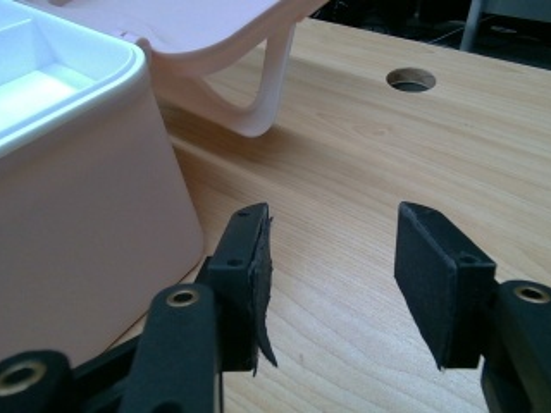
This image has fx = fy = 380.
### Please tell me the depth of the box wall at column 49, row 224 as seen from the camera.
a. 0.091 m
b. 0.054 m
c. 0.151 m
c. 0.151 m

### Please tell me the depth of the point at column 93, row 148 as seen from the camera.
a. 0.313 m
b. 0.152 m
b. 0.152 m

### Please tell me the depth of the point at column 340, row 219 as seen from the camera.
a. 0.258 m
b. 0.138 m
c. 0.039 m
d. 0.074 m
a. 0.258 m

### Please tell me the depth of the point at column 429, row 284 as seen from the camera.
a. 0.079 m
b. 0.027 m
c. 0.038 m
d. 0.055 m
a. 0.079 m

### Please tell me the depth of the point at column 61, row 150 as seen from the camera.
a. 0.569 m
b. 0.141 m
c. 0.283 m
b. 0.141 m

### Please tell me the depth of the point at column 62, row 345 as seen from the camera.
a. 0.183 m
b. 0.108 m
a. 0.183 m

